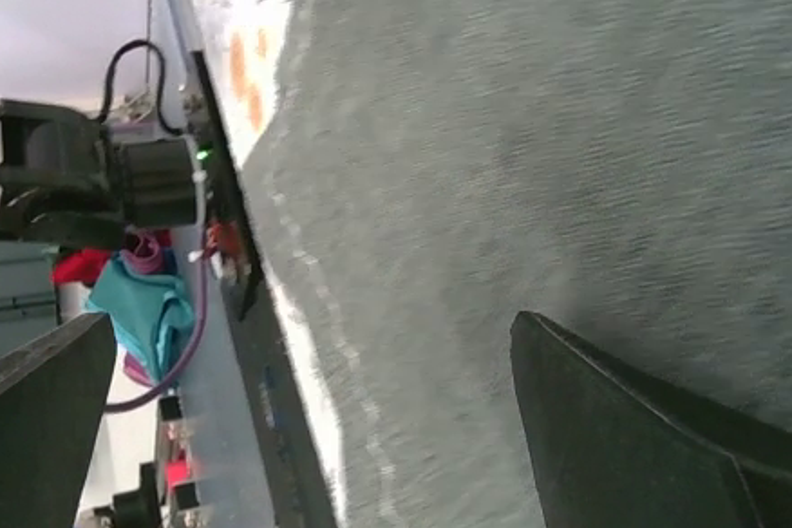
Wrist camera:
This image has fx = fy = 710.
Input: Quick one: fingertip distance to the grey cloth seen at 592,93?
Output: Approximately 7.3cm.
